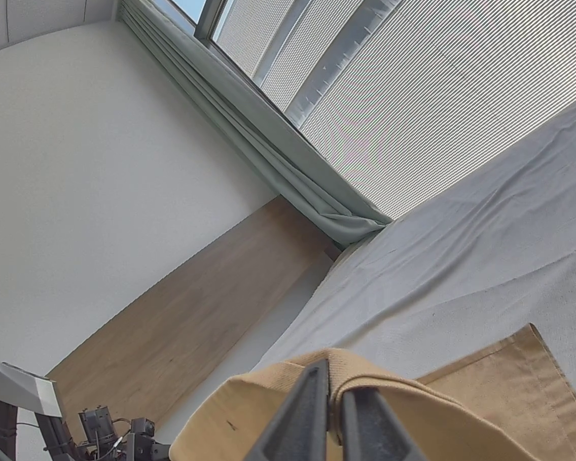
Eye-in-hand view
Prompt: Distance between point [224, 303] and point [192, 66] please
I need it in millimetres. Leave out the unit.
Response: 1294

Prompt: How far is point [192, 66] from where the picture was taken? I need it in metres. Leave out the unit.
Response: 1.345

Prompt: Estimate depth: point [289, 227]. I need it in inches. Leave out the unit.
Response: 54.6

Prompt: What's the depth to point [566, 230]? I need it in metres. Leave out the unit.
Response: 0.255

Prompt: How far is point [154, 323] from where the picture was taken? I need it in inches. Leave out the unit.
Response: 36.3

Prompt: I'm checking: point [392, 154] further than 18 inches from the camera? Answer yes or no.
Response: Yes.

